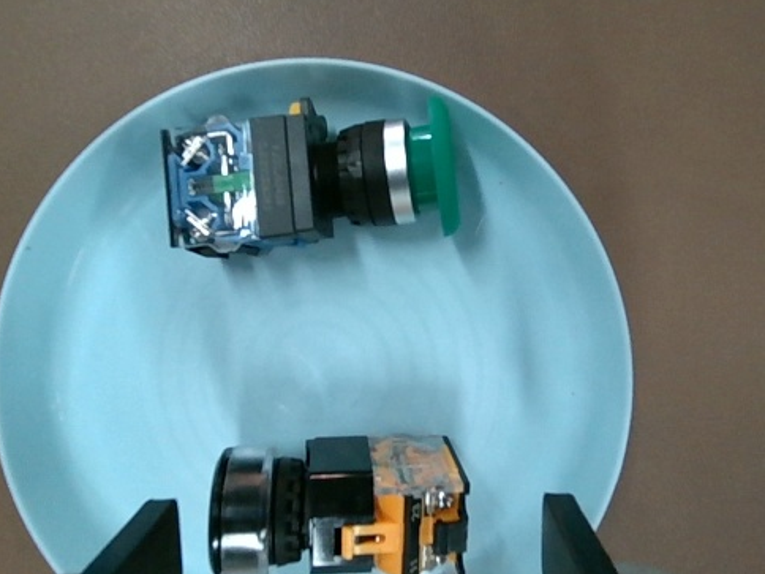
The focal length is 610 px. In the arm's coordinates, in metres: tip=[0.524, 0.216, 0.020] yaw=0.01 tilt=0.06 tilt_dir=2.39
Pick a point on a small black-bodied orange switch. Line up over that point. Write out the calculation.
Small black-bodied orange switch: at (343, 511)
Going straight down, the gripper lands at: (364, 509)
Gap right in the picture ≈ -0.005 m
Gap up in the picture ≈ 0.003 m
Picture right, in the arm's axes = (cos(yaw), sin(yaw)) = (cos(0.01), sin(0.01)) = (1.000, 0.010)
Picture up, in the arm's axes = (-sin(yaw), cos(yaw)) = (-0.010, 1.000)
Move = gap right * picture right + gap up * picture up = -0.005 * (1.000, 0.010) + 0.003 * (-0.010, 1.000) = (-0.005, 0.003) m
Target = tip + move = (0.524, 0.216) + (-0.005, 0.003) = (0.519, 0.219) m
Length of the move = sqrt((-0.005)^2 + 0.003^2) = 0.006 m
Already lined up (within 0.02 m)? 0.006 < 0.02, so yes
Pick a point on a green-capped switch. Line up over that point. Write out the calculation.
Green-capped switch: at (309, 177)
Going straight down, the gripper lands at: (364, 509)
Gap right in the picture ≈ -0.012 m
Gap up in the picture ≈ 0.089 m
Picture right, in the arm's axes = (cos(yaw), sin(yaw)) = (cos(0.01), sin(0.01)) = (1.000, 0.010)
Picture up, in the arm's axes = (-sin(yaw), cos(yaw)) = (-0.010, 1.000)
Move = gap right * picture right + gap up * picture up = -0.012 * (1.000, 0.010) + 0.089 * (-0.010, 1.000) = (-0.013, 0.089) m
Target = tip + move = (0.524, 0.216) + (-0.013, 0.089) = (0.511, 0.305) m
Length of the move = sqrt((-0.013)^2 + 0.089^2) = 0.090 m
Already lined up (within 0.02 m)? 0.090 >= 0.02, so no
